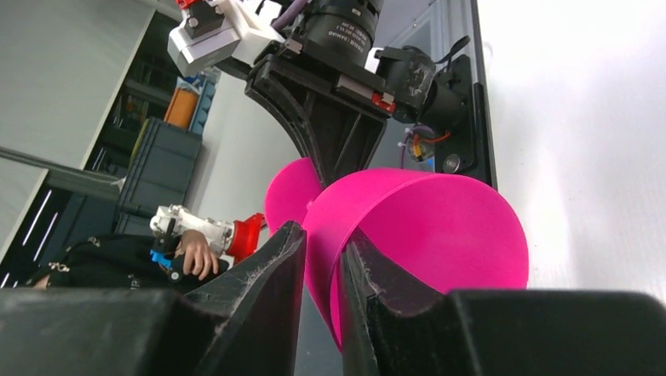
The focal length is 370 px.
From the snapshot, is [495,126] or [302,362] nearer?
[495,126]

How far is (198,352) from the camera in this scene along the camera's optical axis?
0.128 ft

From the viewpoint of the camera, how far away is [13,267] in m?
2.123

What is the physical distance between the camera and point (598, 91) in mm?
378

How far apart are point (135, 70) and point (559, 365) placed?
3162 millimetres

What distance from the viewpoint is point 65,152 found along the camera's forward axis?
2.280 meters

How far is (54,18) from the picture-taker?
2420 millimetres

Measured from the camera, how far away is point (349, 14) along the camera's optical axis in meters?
0.263

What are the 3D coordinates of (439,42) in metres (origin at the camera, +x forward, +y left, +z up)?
(0.645, -0.189, 0.259)

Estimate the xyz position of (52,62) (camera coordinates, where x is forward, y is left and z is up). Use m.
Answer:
(2.353, 1.856, 0.831)

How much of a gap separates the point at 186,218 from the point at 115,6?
7.759ft

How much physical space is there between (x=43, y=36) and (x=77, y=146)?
2.612ft

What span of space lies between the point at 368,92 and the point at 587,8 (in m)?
0.335

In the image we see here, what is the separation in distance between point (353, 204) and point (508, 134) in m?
0.400

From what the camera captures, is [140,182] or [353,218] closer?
[353,218]

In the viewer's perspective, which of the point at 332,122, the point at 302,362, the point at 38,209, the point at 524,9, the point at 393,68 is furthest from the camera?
the point at 38,209

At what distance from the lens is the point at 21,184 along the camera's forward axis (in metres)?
2.139

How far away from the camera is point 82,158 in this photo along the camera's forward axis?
231.5 cm

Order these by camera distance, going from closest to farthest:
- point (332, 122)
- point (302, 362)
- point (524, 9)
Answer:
point (332, 122) < point (524, 9) < point (302, 362)

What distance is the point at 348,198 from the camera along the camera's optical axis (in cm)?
13.8

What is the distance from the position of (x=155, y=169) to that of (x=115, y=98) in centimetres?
81.4

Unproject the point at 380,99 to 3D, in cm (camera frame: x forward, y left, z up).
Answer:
(27.1, -3.5, 6.6)

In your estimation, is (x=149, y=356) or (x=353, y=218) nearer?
(x=149, y=356)
